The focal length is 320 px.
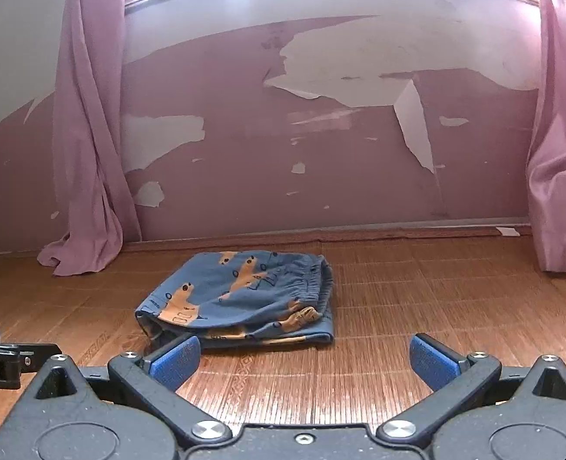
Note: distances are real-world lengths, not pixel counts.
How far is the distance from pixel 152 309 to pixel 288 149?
42.8 cm

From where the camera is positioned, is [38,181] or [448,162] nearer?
[448,162]

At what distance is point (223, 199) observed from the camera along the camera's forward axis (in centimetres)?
68.6

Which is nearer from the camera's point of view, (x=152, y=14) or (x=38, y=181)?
(x=152, y=14)

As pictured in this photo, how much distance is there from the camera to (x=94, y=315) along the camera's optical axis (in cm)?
40.1

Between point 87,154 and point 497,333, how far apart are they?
794mm

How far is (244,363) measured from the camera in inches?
11.80

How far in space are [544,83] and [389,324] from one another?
59.3cm

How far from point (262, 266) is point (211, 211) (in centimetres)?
30.8

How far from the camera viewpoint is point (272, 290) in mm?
379

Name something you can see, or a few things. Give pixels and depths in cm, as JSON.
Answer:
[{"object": "pants", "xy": [244, 301], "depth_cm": 35.9}]

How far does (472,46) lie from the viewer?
0.520 m

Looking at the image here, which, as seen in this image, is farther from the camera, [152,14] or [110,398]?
[152,14]

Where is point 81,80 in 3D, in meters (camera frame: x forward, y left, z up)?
(0.554, 0.442, 0.334)

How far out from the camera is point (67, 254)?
0.609 metres

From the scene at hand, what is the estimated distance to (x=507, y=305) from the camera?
1.092 ft

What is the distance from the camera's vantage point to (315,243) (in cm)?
58.6

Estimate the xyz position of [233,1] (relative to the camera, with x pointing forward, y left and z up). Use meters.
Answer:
(0.565, 0.113, 0.490)
